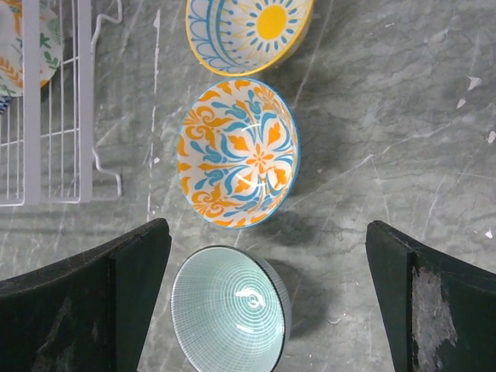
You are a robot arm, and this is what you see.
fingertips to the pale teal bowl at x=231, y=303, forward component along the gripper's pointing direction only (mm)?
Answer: 32mm
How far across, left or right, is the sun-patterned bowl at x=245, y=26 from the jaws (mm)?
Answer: 30mm to the left
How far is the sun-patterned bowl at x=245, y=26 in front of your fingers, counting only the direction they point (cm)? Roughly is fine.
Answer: 23cm
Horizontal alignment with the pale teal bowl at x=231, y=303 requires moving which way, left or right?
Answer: left
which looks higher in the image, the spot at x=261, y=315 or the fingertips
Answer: the fingertips
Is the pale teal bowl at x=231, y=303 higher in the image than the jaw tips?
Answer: no
